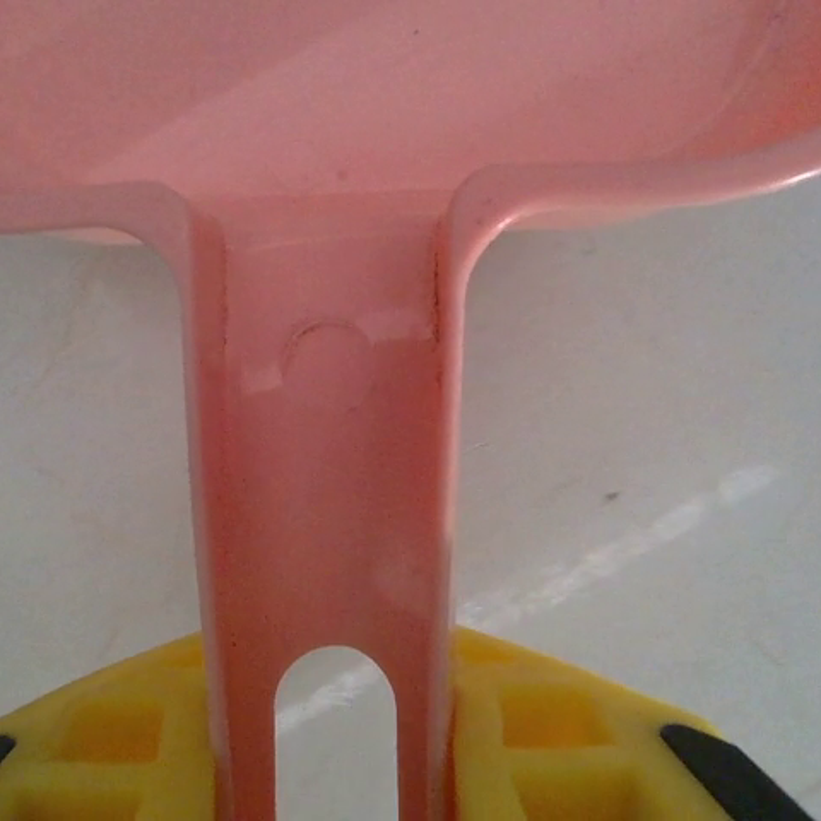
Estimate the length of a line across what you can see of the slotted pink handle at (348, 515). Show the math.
Real span: about 2.6 cm
Opposite edges: (197, 515), (448, 515)
Apparent span = 448 - 197 = 251 px
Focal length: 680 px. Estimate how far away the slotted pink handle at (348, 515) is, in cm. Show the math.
Distance from the camera = focal length * real span / apparent span = 680 * 2.6 / 251 = 7.0 cm
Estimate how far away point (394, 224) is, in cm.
7.0
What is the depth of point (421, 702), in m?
0.072
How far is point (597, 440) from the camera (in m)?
0.137
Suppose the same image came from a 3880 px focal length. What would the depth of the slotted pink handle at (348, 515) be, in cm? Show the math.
Distance from the camera = focal length * real span / apparent span = 3880 * 2.6 / 251 = 40.2 cm
